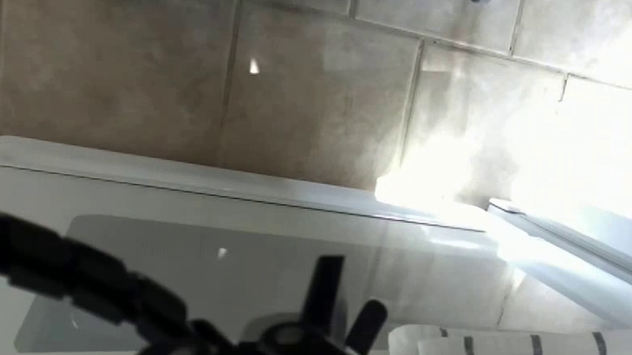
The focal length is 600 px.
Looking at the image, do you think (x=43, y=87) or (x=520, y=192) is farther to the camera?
(x=520, y=192)

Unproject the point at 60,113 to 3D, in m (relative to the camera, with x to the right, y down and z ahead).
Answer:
(-0.347, -0.086, 0.883)

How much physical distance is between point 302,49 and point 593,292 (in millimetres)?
557

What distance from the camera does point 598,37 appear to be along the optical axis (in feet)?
3.537

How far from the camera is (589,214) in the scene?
82.2 cm

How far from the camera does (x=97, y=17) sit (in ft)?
2.847

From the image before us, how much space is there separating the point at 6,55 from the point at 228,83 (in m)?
0.282

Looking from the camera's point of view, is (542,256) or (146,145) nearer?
(542,256)

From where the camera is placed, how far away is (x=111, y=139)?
906 millimetres

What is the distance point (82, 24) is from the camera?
865 millimetres

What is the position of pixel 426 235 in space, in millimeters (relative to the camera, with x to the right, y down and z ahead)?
(150, 79, 797)

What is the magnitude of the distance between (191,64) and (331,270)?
2.651 ft

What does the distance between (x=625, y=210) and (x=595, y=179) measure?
34.3 centimetres

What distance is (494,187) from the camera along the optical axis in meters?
1.090

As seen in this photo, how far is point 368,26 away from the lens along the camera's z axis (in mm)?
970

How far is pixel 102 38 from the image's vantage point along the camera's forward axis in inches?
34.48

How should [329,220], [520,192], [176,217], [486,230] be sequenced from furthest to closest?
[520,192]
[486,230]
[329,220]
[176,217]

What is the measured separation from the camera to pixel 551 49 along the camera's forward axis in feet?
3.483

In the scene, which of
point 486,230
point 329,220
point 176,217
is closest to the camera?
point 176,217

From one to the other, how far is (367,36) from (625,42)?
52.3 cm

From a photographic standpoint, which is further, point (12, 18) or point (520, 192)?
point (520, 192)

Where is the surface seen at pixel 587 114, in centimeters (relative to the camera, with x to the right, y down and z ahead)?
(52.4, -12.3, 110.9)

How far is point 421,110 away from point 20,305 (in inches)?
30.35
